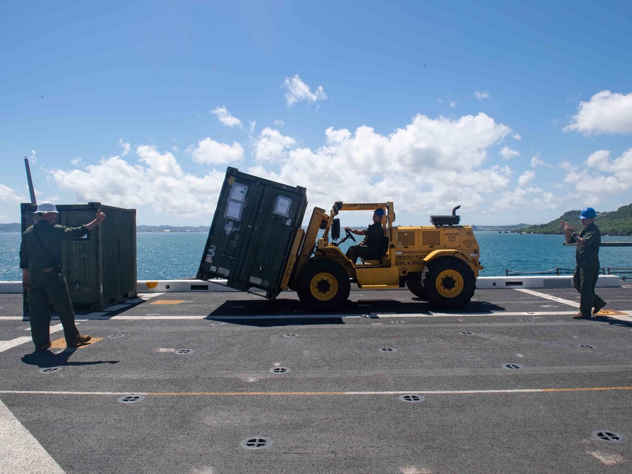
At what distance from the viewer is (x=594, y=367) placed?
583 centimetres

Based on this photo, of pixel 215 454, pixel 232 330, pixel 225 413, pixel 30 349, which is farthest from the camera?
pixel 232 330

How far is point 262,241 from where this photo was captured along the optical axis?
9983mm

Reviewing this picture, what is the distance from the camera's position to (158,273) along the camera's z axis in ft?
176

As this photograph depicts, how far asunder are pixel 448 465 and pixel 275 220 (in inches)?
280

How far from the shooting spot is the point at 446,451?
3.65m

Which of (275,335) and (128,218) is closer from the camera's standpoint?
(275,335)

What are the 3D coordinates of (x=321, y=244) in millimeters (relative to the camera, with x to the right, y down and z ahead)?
(136, 184, 10500)

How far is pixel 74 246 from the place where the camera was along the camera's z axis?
401 inches

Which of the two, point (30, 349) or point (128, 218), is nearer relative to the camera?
point (30, 349)

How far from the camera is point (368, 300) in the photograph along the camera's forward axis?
38.5 ft

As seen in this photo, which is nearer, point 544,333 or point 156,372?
point 156,372

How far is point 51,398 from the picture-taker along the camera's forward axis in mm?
4891

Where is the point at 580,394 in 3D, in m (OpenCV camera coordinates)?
(2.90, 1.72, 4.88)

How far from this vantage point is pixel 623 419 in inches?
166

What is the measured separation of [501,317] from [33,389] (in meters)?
8.08

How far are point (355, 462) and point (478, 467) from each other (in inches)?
37.0

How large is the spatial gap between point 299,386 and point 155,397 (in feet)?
5.14

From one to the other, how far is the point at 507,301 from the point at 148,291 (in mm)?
9949

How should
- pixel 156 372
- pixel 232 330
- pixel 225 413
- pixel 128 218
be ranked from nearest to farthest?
1. pixel 225 413
2. pixel 156 372
3. pixel 232 330
4. pixel 128 218

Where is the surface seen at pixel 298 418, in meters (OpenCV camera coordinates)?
(-0.17, 1.74, 4.33)

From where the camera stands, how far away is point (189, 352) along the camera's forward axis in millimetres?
6666

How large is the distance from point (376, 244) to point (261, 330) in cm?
369
